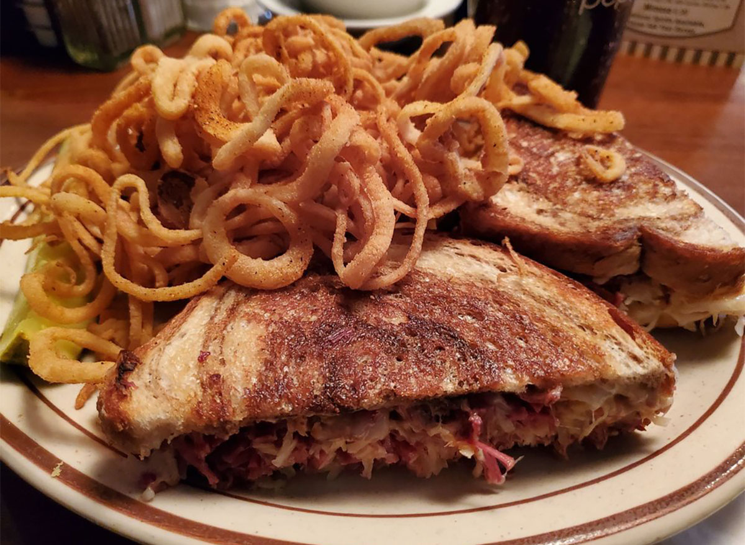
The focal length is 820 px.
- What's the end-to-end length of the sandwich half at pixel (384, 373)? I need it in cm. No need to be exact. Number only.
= 14
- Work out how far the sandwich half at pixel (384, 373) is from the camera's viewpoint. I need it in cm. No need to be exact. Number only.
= 20
